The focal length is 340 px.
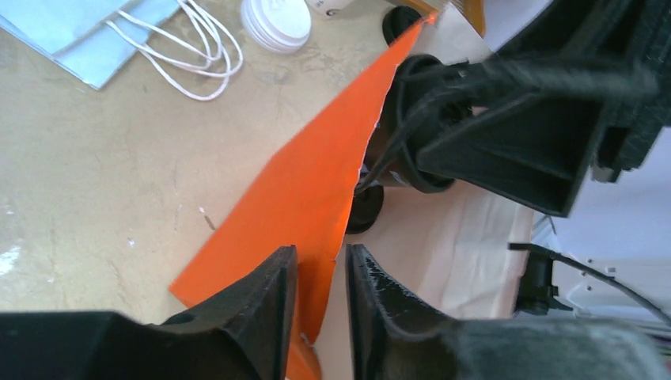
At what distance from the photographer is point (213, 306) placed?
0.081 metres

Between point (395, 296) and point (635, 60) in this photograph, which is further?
point (635, 60)

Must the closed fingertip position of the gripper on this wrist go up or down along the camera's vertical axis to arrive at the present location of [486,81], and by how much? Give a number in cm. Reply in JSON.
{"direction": "up", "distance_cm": 7.6}

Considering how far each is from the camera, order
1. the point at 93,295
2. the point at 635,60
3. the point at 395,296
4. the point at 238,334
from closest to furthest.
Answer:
the point at 238,334 → the point at 395,296 → the point at 635,60 → the point at 93,295

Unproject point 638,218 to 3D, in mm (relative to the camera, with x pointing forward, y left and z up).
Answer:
(626, -554, -48)

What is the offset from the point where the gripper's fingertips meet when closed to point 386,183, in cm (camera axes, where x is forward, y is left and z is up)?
(9.5, -4.1, 3.2)

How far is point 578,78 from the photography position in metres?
0.126

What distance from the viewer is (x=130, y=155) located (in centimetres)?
33.2

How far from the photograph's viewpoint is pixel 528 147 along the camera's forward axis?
6.32 inches

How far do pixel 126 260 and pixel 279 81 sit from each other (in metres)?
0.268

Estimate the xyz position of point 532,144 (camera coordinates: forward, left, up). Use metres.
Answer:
(0.159, -0.091, 0.023)

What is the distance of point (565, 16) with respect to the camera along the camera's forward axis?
18.4 cm

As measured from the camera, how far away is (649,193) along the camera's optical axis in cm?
60.0

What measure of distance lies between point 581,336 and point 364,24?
0.574 m

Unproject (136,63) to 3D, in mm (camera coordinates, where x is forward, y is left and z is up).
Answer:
(346, 210, 133)

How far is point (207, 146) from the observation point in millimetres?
375

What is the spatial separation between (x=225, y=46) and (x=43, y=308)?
31.7 cm

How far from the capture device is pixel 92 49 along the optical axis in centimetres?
31.9

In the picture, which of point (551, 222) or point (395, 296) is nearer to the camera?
point (395, 296)

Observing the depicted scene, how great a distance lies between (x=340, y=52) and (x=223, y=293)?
0.472 m

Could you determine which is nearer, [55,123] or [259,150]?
[55,123]

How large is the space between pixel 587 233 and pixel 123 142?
0.833 metres

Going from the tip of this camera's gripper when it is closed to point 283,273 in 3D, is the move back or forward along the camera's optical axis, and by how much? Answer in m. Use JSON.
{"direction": "back", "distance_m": 0.039}

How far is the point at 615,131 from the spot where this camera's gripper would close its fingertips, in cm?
14.1

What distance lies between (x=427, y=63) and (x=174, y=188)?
0.276 metres

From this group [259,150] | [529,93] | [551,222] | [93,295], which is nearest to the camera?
[529,93]

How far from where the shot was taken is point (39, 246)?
0.937 ft
